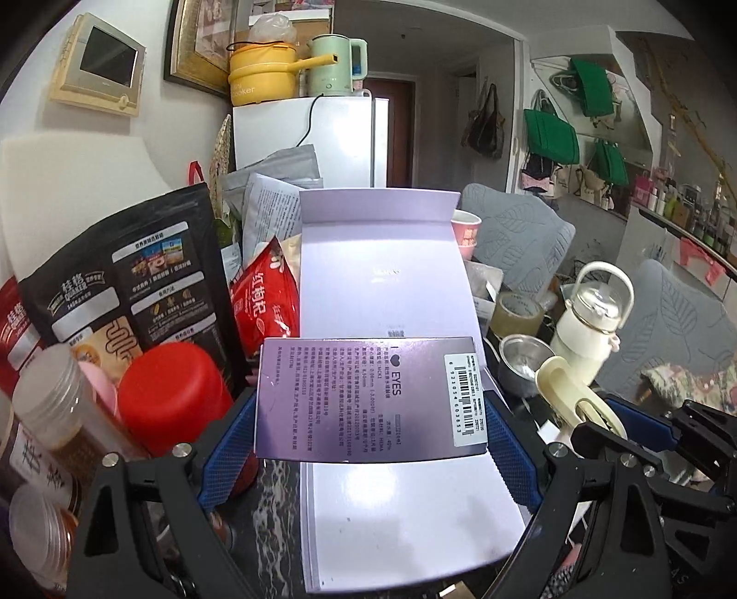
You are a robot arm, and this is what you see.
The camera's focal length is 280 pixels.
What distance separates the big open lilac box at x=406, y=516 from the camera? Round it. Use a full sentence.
From where the picture was taken, the big open lilac box at x=406, y=516 is about 23 centimetres away.
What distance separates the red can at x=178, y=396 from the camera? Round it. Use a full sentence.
From where the picture was taken, the red can at x=178, y=396 is about 17 centimetres away.
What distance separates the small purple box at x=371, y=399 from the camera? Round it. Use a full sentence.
From where the picture was taken, the small purple box at x=371, y=399 is about 10 centimetres away.
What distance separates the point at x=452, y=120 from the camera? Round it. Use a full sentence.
From where the picture was taken, the point at x=452, y=120 is about 241 centimetres away.
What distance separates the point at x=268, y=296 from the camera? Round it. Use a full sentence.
From where the picture was taken, the point at x=268, y=296 is about 34 centimetres away.
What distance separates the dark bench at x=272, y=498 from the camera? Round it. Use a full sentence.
From where the picture was taken, the dark bench at x=272, y=498 is about 24 centimetres away.
